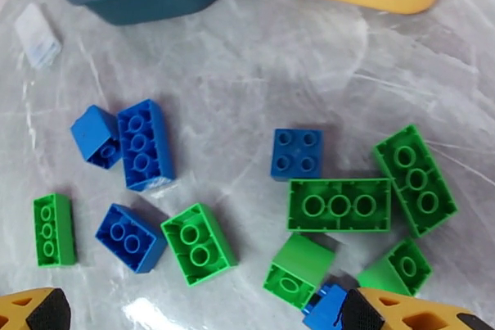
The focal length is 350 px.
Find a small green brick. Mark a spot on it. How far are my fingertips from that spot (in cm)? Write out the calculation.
Where the fingertips would meet: at (209, 312), depth ~ 9.0 cm
Small green brick: at (200, 248), depth ~ 22.2 cm
Ahead = object depth - fingertip depth = 22.2 - 9.0 = 13.2 cm
Right of the fingertips ~ -0.3 cm
Down from the fingertips ~ 2.3 cm
Total distance = sqrt(ahead**2 + right**2 + down**2) = sqrt(13.2**2 + (-0.3)**2 + 2.3**2) = 13.4 cm
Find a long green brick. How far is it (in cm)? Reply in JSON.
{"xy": [405, 160], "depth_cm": 18.5}
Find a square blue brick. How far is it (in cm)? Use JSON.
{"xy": [128, 236], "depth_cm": 24.0}
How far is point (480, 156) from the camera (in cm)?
17.5
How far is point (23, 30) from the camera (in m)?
0.400
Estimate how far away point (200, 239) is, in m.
0.221
